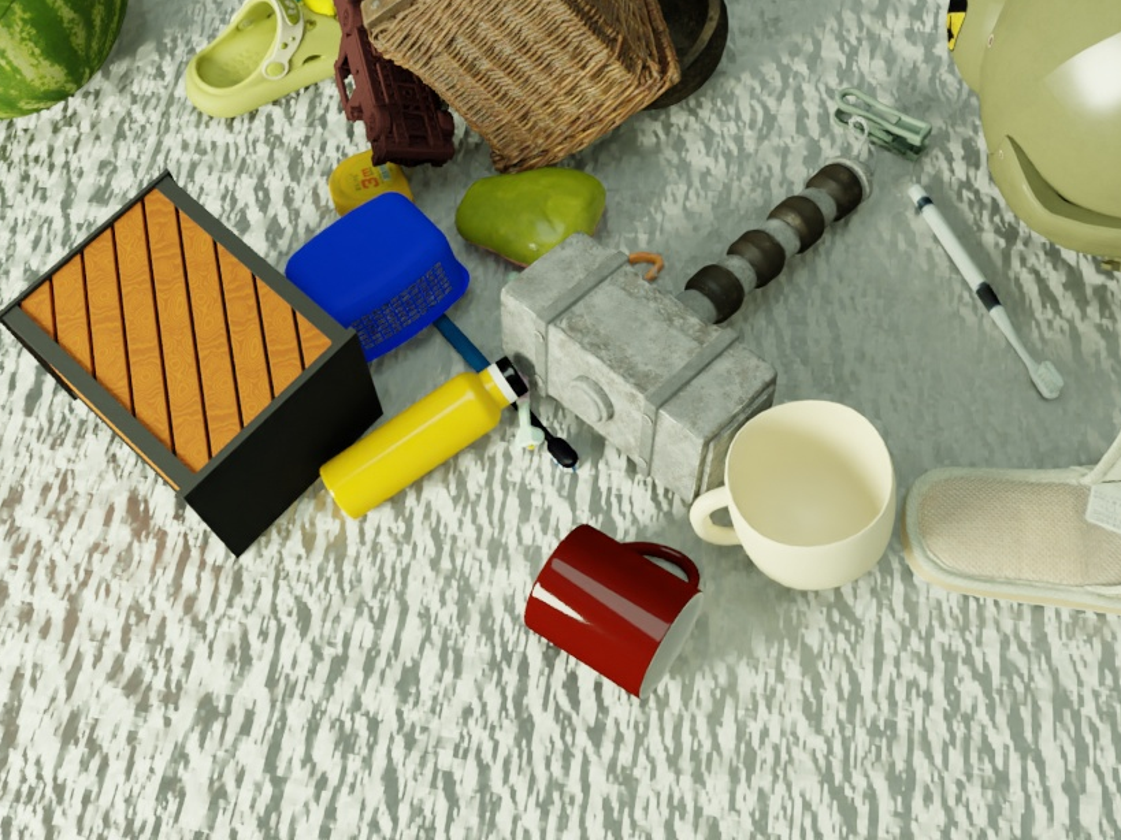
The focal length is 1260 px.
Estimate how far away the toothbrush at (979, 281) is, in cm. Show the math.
Edge pixels: (912, 184), (1058, 397)
Physical size parallel to the image plane ≈ 17.7 cm
Size in pixels = √((1058 − 912)² + (397 − 184)²) = 258 px
Distance from the camera = focal length × physical size ÷ size in pixels = 1260 × 17.7 ÷ 258 = 86.4 cm
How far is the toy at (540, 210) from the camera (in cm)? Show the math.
Edge pixels: (456, 227), (605, 203)
Physical size parallel to the image plane ≈ 11.1 cm
Size in pixels = √((605 − 456)² + (227 − 203)²) = 151 px
Distance from the camera = focal length × physical size ÷ size in pixels = 1260 × 11.1 ÷ 151 = 92.6 cm
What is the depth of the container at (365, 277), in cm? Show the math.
Edge pixels: (333, 222), (432, 325)
Physical size parallel to the image plane ≈ 10.2 cm
Size in pixels = √((432 − 333)² + (325 − 222)²) = 143 px
Distance from the camera = focal length × physical size ÷ size in pixels = 1260 × 10.2 ÷ 143 = 89.9 cm
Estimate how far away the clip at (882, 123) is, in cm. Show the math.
Edge pixels: (835, 103), (926, 146)
Physical size parallel to the image plane ≈ 7.5 cm
Size in pixels = √((926 − 835)² + (146 − 103)²) = 101 px
Distance from the camera = focal length × physical size ÷ size in pixels = 1260 × 7.5 ÷ 101 = 93.6 cm
